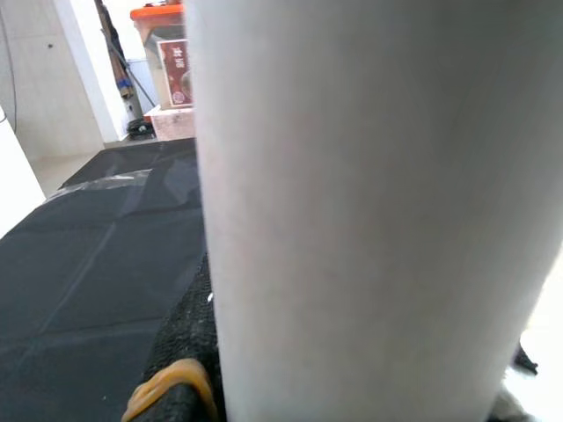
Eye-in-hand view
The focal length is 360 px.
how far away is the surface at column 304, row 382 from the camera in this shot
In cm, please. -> Looks like 6.0 centimeters.
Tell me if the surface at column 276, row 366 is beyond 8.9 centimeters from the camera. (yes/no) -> No.
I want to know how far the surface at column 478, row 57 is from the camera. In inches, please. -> That's 1.6 inches.
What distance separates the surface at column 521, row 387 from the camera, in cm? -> The camera is 6.3 centimeters from the surface at column 521, row 387.
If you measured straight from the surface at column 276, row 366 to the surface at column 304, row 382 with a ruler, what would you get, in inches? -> approx 0.2 inches
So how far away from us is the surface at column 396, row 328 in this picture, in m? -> Its depth is about 0.053 meters.
